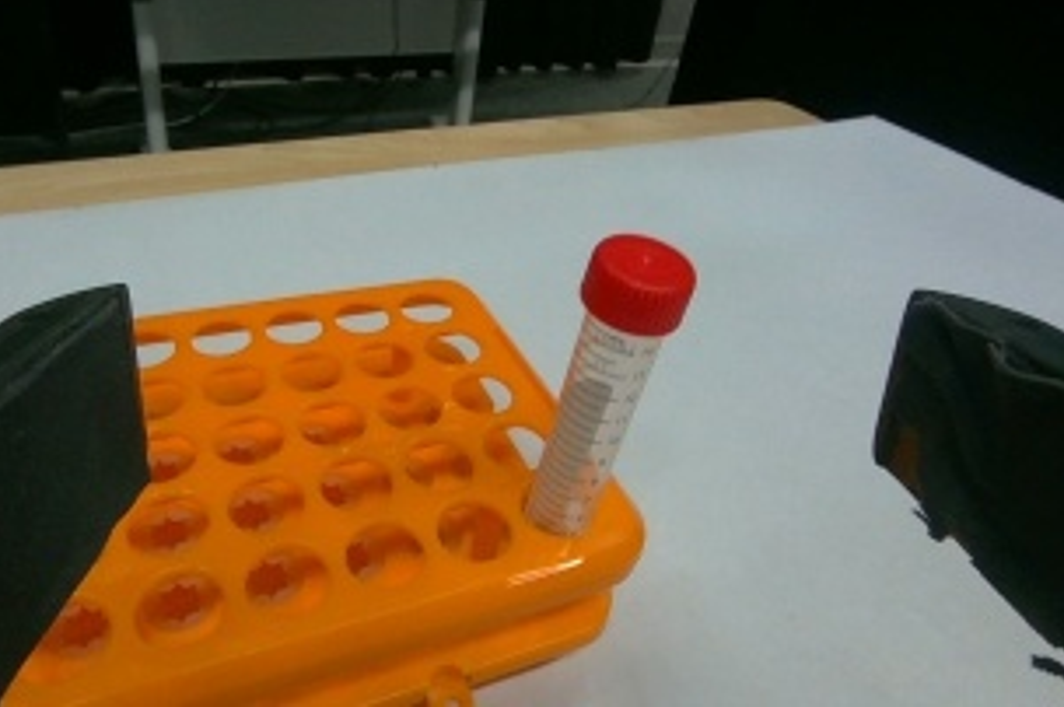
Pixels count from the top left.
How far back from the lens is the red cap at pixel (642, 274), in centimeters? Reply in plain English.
The red cap at pixel (642, 274) lies at roughly 14.7 cm from the camera.
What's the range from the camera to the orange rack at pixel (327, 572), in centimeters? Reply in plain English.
The orange rack at pixel (327, 572) lies at roughly 16.9 cm from the camera.
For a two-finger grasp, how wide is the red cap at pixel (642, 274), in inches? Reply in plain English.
In reality, the red cap at pixel (642, 274) is 0.8 in wide.
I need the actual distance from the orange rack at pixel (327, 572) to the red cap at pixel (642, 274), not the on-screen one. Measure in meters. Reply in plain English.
The direct distance between the orange rack at pixel (327, 572) and the red cap at pixel (642, 274) works out to 0.095 m.
